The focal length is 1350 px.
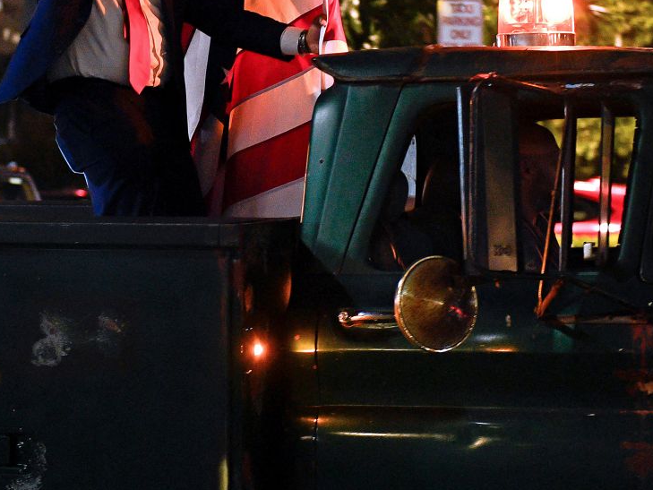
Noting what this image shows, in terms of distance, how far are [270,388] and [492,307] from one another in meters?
0.53

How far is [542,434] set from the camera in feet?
9.68

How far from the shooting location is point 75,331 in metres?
2.97

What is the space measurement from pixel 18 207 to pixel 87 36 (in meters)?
0.64

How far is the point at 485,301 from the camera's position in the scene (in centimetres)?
305

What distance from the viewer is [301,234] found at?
3.25 metres

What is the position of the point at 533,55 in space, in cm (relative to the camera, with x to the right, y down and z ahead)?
(49, -45, 317)

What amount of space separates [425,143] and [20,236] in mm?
1035

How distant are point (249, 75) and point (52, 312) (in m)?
2.19

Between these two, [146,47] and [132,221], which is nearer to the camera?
[132,221]

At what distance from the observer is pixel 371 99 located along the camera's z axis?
127 inches

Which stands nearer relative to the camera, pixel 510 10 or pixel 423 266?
pixel 423 266

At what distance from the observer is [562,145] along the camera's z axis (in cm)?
279

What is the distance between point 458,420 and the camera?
118 inches

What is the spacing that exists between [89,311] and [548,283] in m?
1.01

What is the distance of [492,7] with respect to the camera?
3023cm

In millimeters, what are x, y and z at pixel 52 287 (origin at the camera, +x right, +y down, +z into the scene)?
(-603, 95, 2974)

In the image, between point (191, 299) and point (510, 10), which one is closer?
point (191, 299)

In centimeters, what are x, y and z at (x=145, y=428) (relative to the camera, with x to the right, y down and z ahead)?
(-39, 40, 295)

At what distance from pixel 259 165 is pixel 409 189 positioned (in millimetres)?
1592

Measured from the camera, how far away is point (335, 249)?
3.19m
